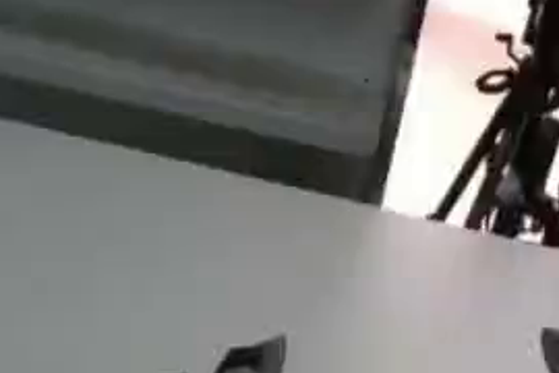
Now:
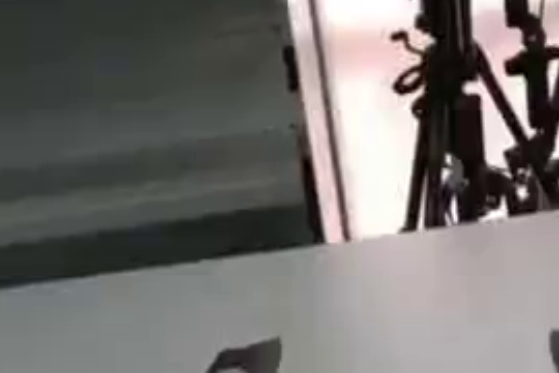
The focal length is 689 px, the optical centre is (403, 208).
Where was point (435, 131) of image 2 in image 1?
[506, 139]
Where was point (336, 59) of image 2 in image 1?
[428, 36]
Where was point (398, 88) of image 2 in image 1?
[480, 84]
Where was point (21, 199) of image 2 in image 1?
[97, 51]
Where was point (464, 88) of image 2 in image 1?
[554, 111]
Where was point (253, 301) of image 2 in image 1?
[352, 244]
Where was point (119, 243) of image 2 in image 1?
[163, 125]
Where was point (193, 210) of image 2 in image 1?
[260, 125]
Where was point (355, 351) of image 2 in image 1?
[451, 329]
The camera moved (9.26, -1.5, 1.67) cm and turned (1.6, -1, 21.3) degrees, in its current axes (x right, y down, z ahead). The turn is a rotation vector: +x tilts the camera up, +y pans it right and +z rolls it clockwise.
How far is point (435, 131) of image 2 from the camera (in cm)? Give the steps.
Same point in image 1: (506, 139)
Lens distortion: small
With the camera's turn undone = (506, 139) rotated by (-1.6, 1, -21.3) degrees = (489, 123)
Shift in x = 489 - 435 = 54 px
Pixels from centre = 489 - 403 = 86 px
Depth = (focal length · move right - pixels from centre · move ahead) / shift = (689 · 9.26 - 86 · 1.67) / 54 = (6380.14 - 143.62) / 54 = 6236.52 / 54 = 115.5 cm
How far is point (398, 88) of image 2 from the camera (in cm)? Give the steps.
Same point in image 1: (480, 84)
Lens distortion: small
With the camera's turn undone = (480, 84) rotated by (-1.6, 1, -21.3) degrees = (445, 82)
Shift in x = 445 - 398 = 47 px
Pixels from centre = 445 - 403 = 42 px
Depth = (focal length · move right - pixels from centre · move ahead) / shift = (689 · 9.26 - 42 · 1.67) / 47 = (6380.14 - 70.14) / 47 = 6310 / 47 = 134.3 cm
